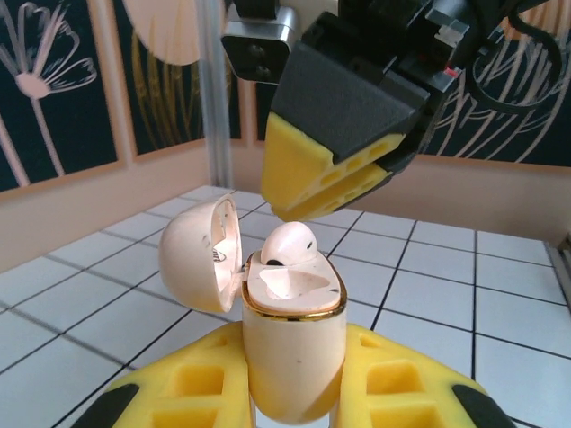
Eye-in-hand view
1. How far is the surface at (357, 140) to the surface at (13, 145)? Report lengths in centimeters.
~54.1 cm
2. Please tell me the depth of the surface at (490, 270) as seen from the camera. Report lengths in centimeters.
~49.8 cm
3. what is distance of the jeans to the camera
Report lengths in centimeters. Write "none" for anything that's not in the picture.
none
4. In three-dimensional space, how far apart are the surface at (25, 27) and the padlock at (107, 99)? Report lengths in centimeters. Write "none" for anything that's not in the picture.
none
